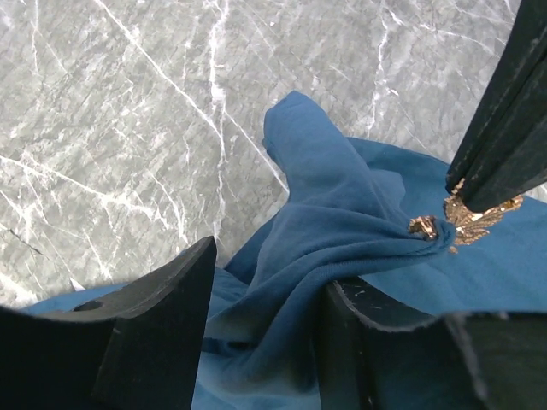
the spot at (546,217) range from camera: 0.32 meters
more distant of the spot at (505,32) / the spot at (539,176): The spot at (505,32)
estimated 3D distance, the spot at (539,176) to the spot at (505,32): 0.38 meters
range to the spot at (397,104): 0.35 meters
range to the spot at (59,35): 0.36 meters
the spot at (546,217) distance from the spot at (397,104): 0.18 meters
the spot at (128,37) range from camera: 0.36 meters
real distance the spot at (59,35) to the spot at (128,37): 0.08 meters
